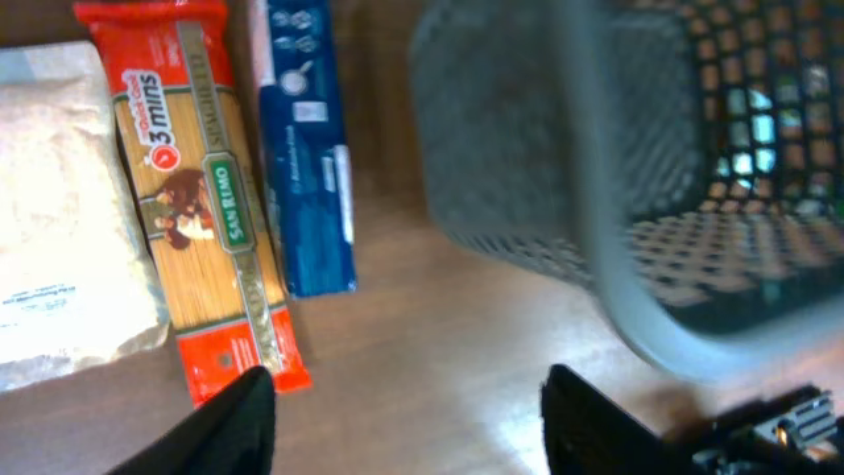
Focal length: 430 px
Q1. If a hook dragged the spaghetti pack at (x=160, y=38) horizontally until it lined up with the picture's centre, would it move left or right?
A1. right

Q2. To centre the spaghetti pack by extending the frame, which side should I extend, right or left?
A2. left

